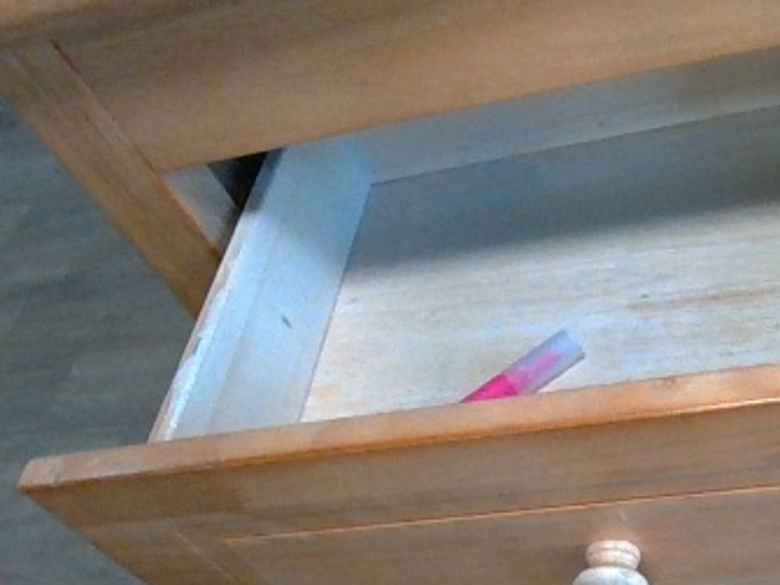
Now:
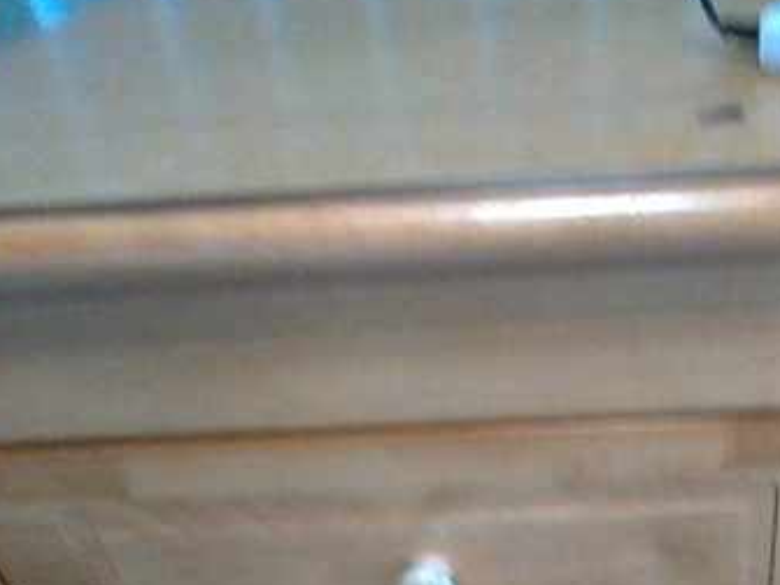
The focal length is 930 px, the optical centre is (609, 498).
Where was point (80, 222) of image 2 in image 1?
out of view
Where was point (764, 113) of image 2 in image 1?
out of view
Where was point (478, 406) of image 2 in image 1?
[667, 50]
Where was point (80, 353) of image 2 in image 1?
[279, 52]
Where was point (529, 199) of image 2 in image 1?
out of view
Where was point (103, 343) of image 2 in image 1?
[298, 38]
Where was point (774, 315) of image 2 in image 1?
out of view
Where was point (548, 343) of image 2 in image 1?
out of view
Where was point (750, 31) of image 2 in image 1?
out of view
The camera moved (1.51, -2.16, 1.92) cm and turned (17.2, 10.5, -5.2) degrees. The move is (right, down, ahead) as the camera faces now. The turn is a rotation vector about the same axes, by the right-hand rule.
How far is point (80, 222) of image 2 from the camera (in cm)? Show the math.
Match in image 1: out of view, so can't triangulate
Depth ≈ 29.2 cm
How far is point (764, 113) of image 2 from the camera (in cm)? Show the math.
Match in image 1: out of view, so can't triangulate
Depth ≈ 33.1 cm
